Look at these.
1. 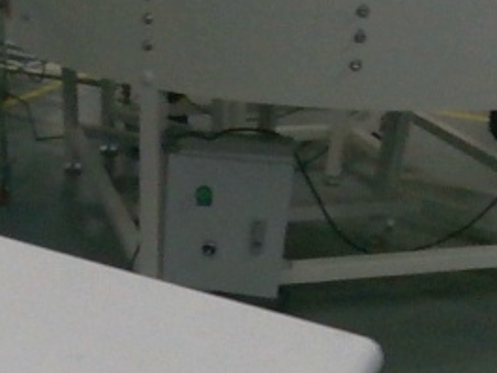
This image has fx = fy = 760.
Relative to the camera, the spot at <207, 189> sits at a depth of 1.65 metres.
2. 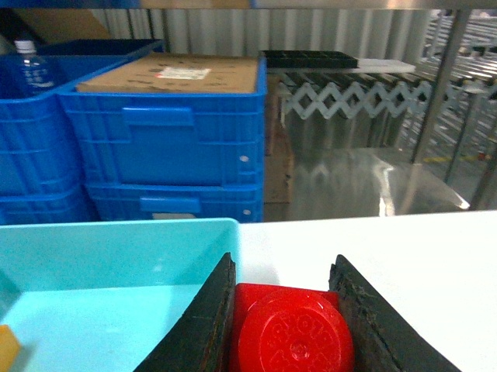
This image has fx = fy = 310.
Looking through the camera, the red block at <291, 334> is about 0.07 metres away.
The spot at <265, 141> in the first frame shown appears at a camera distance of 1.71 metres.
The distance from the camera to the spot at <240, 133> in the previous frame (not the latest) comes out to 1.74 metres.
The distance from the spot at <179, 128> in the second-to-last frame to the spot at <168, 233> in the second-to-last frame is 0.24 metres.
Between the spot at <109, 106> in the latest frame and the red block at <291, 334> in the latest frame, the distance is 0.49 metres.
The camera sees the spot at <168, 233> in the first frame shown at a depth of 1.68 metres.
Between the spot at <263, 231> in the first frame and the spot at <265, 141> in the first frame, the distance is 0.20 metres.
